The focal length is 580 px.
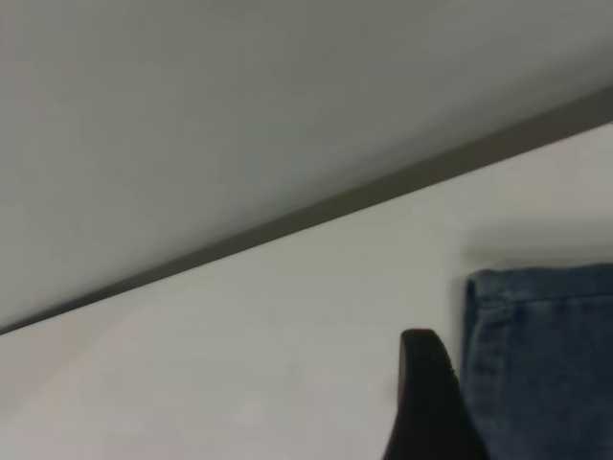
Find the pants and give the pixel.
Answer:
[546, 356]

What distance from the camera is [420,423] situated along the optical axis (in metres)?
0.09

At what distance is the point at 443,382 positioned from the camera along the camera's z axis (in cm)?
10.1

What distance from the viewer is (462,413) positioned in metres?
0.09
